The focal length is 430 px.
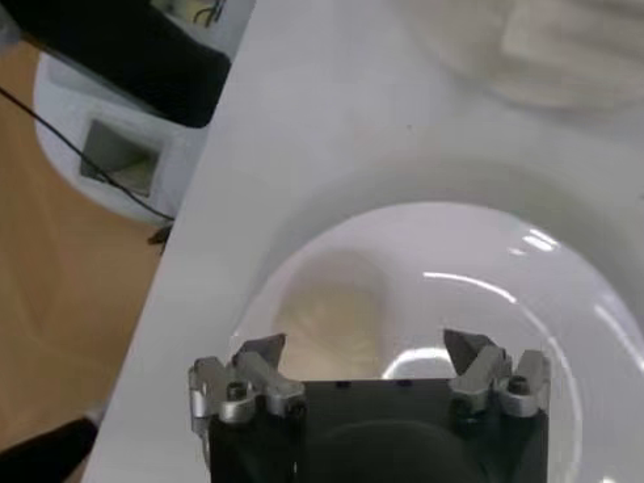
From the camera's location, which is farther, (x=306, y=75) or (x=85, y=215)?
(x=85, y=215)

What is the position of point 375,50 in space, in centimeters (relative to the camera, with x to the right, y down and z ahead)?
(4.5, -16.0, 36.1)

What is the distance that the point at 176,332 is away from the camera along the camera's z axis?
0.352 meters

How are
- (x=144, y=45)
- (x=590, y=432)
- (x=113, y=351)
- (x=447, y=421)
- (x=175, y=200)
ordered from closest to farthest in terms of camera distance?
(x=447, y=421) < (x=590, y=432) < (x=144, y=45) < (x=175, y=200) < (x=113, y=351)

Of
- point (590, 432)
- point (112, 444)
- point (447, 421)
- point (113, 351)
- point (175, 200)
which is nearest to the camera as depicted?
point (447, 421)

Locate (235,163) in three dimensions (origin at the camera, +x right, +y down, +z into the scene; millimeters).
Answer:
(-71, -64, 364)

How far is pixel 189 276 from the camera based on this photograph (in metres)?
0.356

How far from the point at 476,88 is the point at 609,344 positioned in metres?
0.221

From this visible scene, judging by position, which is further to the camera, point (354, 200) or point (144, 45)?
point (144, 45)

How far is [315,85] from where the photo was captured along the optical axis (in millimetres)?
364

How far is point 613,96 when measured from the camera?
33.0cm

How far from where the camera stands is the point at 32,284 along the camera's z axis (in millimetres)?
1217

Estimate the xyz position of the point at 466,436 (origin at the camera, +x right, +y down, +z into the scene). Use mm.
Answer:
(45, 61, 131)

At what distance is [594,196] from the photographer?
325 mm

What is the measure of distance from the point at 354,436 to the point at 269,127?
285 millimetres

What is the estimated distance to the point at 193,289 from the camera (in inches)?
13.95

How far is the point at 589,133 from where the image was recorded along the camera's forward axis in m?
0.331

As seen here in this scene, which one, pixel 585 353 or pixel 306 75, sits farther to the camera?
pixel 306 75

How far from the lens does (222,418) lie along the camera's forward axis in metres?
0.143

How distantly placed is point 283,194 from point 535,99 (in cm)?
21.6

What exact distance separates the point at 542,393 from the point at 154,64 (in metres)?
0.858

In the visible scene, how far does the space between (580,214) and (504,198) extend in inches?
2.38

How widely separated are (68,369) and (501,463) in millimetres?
1307
